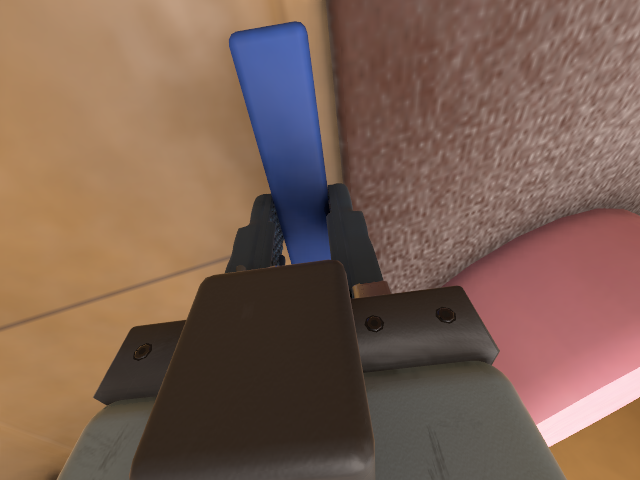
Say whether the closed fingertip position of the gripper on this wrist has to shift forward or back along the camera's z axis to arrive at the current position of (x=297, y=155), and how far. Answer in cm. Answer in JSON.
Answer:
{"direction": "back", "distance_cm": 3.1}

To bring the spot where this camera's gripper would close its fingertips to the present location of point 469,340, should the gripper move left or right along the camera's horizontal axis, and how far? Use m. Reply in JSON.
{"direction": "right", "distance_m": 0.043}

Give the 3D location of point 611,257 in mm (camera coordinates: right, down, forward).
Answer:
(365, 22, 337)

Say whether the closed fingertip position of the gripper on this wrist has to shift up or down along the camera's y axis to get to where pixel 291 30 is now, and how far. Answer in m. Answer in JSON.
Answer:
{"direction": "up", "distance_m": 0.058}

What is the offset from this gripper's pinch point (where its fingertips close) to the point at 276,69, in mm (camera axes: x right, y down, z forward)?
(-8, -48, -53)

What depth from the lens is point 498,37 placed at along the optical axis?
21.4 centimetres

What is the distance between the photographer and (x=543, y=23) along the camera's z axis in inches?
8.59

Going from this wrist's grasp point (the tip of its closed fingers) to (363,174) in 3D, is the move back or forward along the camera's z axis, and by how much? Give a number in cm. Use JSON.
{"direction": "forward", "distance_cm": 9.3}

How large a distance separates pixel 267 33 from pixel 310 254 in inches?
4.30

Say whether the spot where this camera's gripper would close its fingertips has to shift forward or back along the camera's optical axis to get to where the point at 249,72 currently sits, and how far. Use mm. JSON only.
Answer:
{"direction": "back", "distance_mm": 53}

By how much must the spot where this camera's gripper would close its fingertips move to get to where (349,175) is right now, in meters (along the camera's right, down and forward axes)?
(0.036, -0.042, 0.091)

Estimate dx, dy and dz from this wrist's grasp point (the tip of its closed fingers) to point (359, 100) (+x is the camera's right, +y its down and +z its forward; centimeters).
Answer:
(4.0, -9.1, 5.2)

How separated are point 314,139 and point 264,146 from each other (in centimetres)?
2.3

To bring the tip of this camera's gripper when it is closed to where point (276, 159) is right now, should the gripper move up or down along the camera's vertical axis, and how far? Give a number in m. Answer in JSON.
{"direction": "up", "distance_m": 0.020}

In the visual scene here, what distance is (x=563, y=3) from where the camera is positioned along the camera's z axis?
0.701ft

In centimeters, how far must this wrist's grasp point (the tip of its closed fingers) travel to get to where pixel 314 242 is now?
2.0

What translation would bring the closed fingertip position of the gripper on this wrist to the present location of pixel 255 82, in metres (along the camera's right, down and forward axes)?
(-0.016, -0.044, -0.051)

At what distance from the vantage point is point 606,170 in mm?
365

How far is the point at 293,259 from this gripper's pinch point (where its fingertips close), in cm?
3.3

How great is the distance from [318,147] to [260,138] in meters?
0.026
